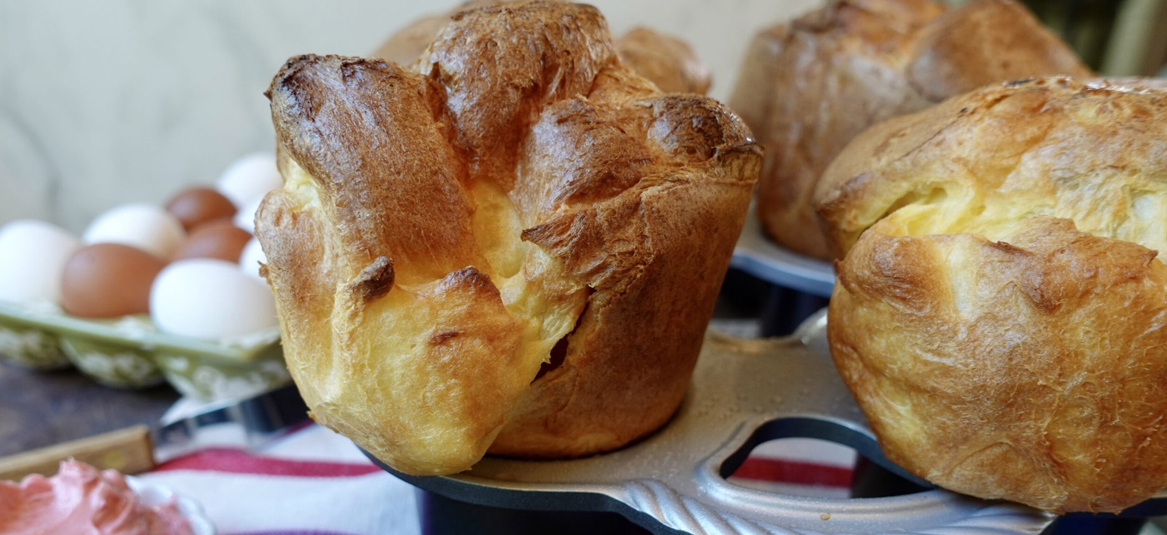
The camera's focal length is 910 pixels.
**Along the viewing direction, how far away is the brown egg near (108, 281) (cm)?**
41.1 cm

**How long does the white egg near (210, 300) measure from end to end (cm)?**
5.4 cm

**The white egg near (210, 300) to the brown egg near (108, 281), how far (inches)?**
2.3 in

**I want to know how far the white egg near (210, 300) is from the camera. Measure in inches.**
15.4 in

